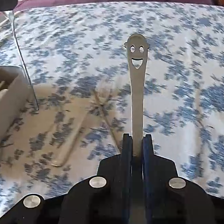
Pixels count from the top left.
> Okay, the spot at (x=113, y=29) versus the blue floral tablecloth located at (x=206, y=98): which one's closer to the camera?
The blue floral tablecloth located at (x=206, y=98).
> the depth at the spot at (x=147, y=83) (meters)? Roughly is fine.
Roughly 0.37m.
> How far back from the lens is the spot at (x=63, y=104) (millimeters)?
Roughly 369mm.
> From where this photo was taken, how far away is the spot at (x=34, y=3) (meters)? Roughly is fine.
Roughly 1.28m.
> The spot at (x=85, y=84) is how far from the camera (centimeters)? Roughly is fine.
Roughly 40cm.
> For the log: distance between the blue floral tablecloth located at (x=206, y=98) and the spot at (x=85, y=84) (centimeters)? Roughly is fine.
Roughly 22cm.
